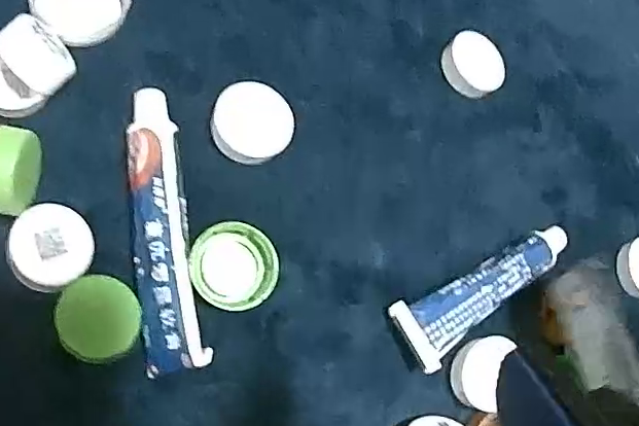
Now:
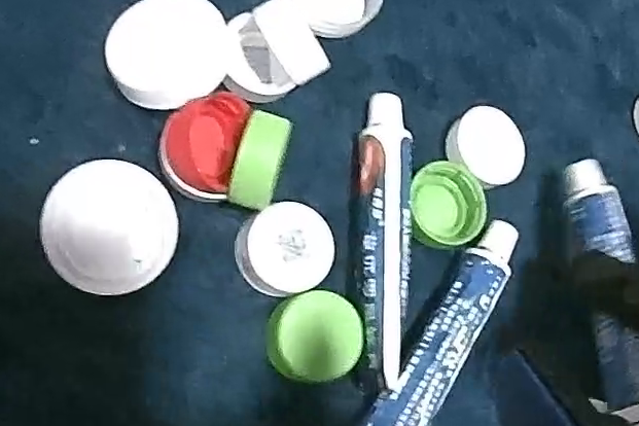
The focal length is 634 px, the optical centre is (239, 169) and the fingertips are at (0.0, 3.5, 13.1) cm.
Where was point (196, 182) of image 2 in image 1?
out of view
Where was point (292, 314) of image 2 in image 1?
[65, 305]
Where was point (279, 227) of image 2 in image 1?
[35, 228]
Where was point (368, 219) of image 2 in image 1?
[149, 208]
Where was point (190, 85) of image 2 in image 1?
out of view
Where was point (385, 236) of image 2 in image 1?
[169, 221]
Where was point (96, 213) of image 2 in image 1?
out of view
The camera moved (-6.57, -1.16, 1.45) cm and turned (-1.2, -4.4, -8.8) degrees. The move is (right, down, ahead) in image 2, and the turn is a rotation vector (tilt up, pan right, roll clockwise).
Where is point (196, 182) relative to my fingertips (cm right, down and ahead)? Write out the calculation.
In image 1: out of view, so can't triangulate
Depth by eye ≈ 18.8 cm
Right of the camera = (x − centre x) × depth / focal length = (196 − 239) × 18.8 / 634 = -1.3 cm
Down from the camera = (y − centre y) × depth / focal length = (182 − 169) × 18.8 / 634 = 0.4 cm
From the fingertips = (right, down, depth) − fingertips = (-1.3, 0.4, 18.8) − (0.0, 3.5, 13.1) = (-1.3, -3.1, 5.7) cm
Between the fingers? no
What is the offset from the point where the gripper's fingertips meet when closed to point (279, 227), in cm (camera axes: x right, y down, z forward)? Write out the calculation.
In image 1: (35, 228)
Lens distortion: small
Without the rotation = (35, 228) rotated by (1.2, 4.4, 8.8) degrees = (82, 186)
Parallax in x = 82 − 279 = -197 px
Pixels from centre = 82 − 239 = -157 px
Depth = (focal length × move right − pixels from centre × move ahead) / parallax = (634 × (-6.57) − (-157) × 1.45) / (-197) = (-4165.38 − (-227.65)) / (-197) = -3937.73 / (-197) = 20.0 cm
Right of the camera = (x − centre x) × depth / focal length = (279 − 239) × 20.0 / 634 = 1.3 cm
Down from the camera = (y − centre y) × depth / focal length = (227 − 169) × 20.0 / 634 = 1.8 cm
From the fingertips = (right, down, depth) − fingertips = (1.3, 1.8, 20.0) − (0.0, 3.5, 13.1) = (1.3, -1.7, 6.9) cm
Between the fingers? no
